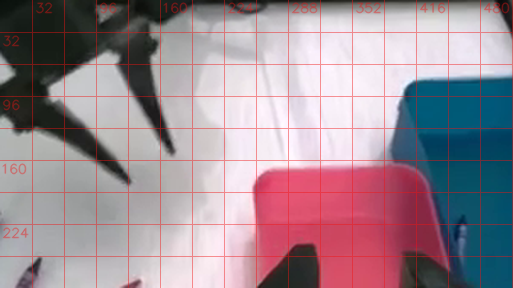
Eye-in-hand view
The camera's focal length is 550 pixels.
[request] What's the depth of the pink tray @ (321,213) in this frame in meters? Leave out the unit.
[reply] 0.434
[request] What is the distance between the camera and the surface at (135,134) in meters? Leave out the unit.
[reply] 0.475
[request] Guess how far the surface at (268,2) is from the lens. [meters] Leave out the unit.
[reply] 0.563
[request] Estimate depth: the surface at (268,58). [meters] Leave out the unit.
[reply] 0.530
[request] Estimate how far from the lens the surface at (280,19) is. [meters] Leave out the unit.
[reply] 0.558
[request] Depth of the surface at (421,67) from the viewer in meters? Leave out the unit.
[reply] 0.542
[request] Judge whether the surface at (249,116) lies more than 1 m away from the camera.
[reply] no
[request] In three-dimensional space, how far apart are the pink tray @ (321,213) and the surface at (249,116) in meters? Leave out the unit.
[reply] 0.113
